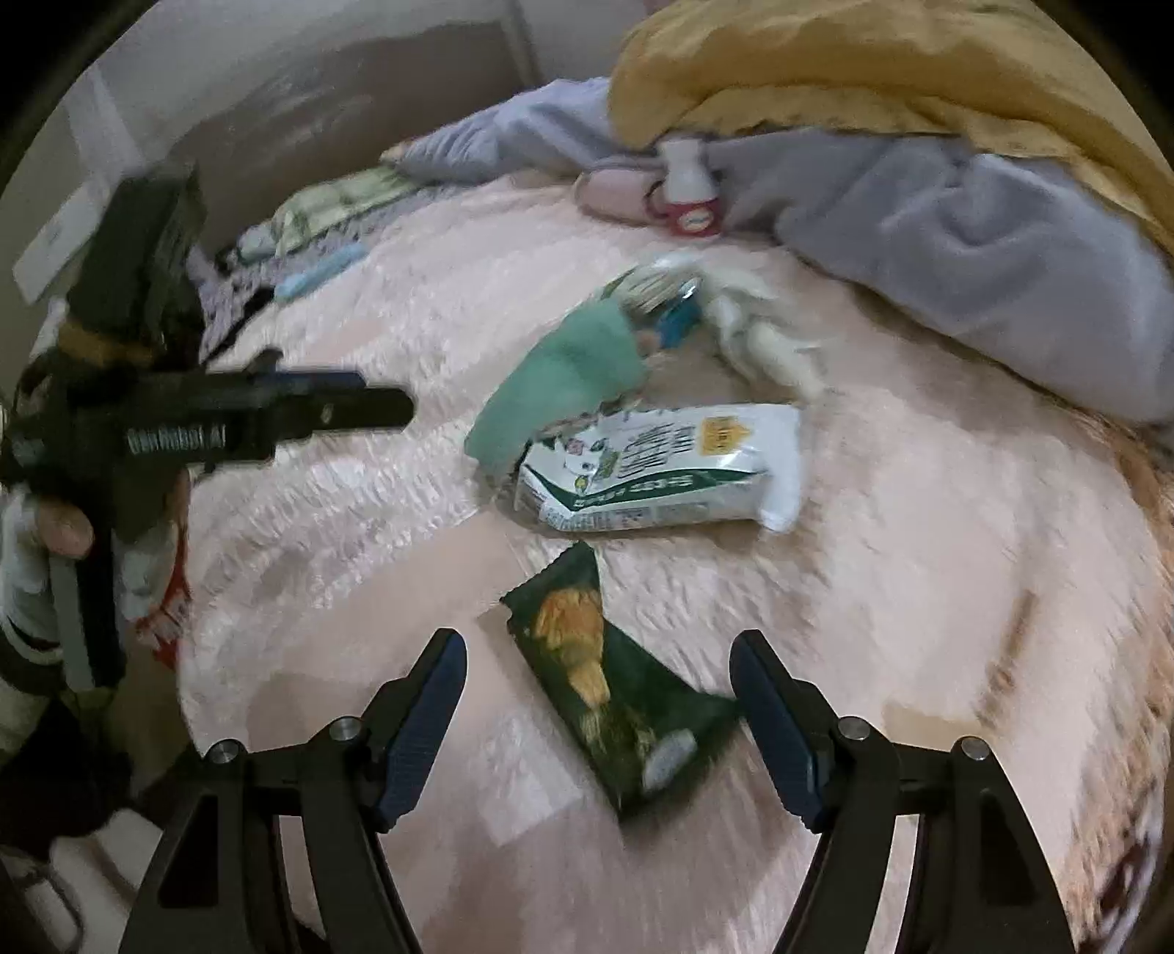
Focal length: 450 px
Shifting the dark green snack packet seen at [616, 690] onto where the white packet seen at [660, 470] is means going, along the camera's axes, 2cm right, 7cm up and 6cm forward.
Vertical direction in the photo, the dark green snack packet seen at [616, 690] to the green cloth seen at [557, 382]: up.
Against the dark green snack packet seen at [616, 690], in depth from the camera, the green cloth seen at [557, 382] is farther.
